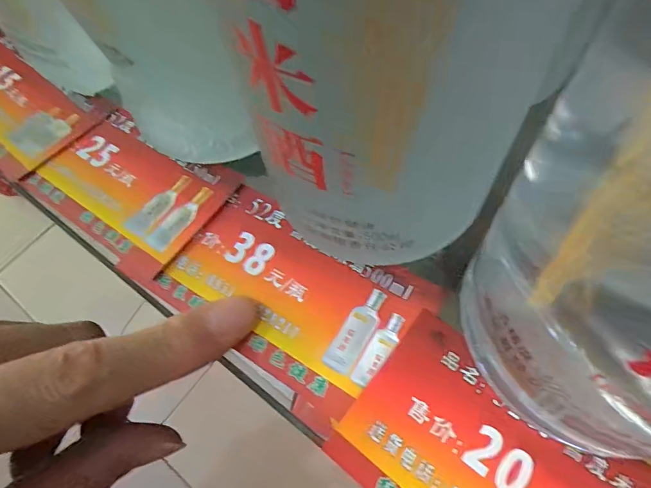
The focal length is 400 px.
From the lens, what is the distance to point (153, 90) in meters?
0.158

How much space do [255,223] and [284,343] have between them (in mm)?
45

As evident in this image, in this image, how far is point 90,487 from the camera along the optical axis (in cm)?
13.1

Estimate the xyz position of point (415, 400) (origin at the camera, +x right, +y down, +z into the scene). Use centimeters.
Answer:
(2.5, 4.3, 11.1)

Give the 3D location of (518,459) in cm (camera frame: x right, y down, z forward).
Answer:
(5.0, 5.6, 10.3)

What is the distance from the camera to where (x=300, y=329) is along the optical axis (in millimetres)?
123

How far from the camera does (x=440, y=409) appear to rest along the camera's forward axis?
0.110m

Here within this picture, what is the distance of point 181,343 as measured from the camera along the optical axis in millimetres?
112

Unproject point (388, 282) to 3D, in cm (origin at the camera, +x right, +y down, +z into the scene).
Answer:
(2.0, 1.2, 12.8)

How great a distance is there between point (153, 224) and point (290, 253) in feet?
0.170

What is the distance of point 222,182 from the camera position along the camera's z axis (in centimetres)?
15.0

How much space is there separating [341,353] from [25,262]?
191mm

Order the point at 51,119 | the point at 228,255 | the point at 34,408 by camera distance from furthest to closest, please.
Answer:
1. the point at 51,119
2. the point at 228,255
3. the point at 34,408

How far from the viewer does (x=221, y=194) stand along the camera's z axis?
0.483 ft

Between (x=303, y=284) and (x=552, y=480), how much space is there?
84 millimetres

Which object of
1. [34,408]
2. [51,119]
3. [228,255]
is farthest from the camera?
[51,119]

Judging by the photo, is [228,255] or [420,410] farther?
[228,255]

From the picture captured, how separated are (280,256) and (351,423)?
56 mm

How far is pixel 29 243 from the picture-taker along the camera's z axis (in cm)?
19.9

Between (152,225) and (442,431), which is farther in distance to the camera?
(152,225)

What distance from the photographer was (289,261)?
5.26 inches

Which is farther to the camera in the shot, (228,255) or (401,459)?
(228,255)
